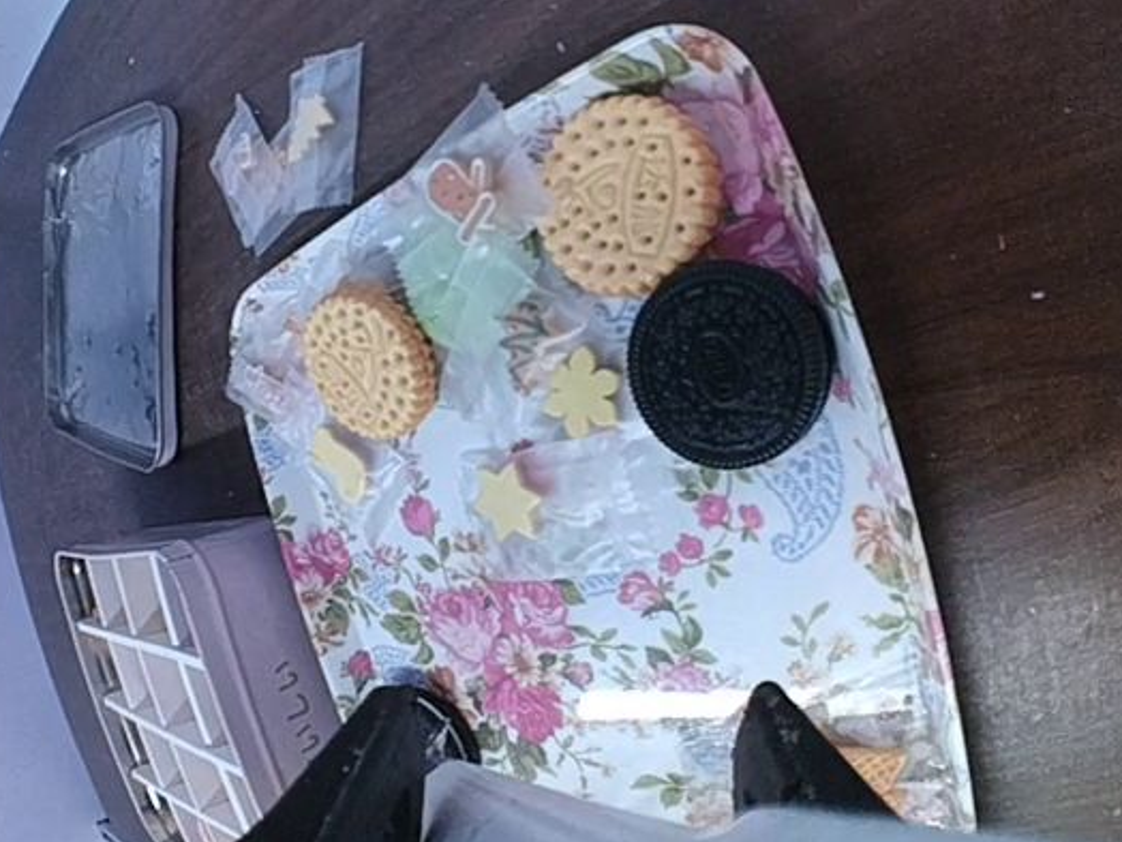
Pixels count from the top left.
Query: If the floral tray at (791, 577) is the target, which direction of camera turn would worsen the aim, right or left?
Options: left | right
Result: left
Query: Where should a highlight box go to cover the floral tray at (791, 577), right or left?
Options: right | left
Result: right
